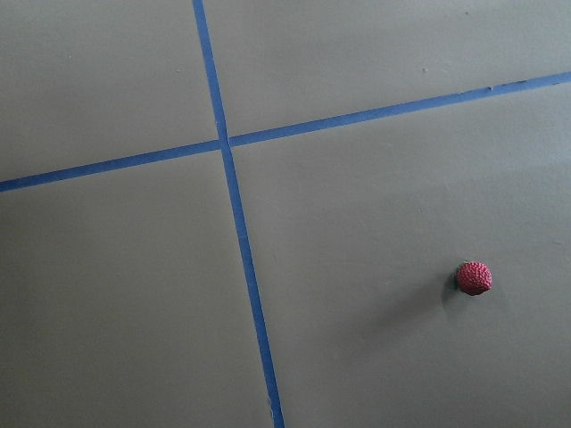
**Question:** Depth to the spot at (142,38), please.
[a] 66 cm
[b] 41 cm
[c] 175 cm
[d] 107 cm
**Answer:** [b] 41 cm

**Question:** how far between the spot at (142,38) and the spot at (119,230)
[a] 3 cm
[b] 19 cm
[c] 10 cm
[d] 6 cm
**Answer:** [b] 19 cm

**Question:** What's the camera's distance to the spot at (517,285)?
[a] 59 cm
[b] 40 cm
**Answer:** [b] 40 cm

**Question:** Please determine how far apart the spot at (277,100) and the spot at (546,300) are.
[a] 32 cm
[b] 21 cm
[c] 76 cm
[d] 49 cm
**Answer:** [a] 32 cm

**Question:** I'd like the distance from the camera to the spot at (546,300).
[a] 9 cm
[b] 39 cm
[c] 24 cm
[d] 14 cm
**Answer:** [b] 39 cm

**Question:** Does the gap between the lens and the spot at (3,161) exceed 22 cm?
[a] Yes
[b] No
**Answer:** [a] Yes

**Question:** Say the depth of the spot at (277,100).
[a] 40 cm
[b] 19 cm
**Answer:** [a] 40 cm

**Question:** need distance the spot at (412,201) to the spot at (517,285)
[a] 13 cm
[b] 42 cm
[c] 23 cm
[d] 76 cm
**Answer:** [a] 13 cm

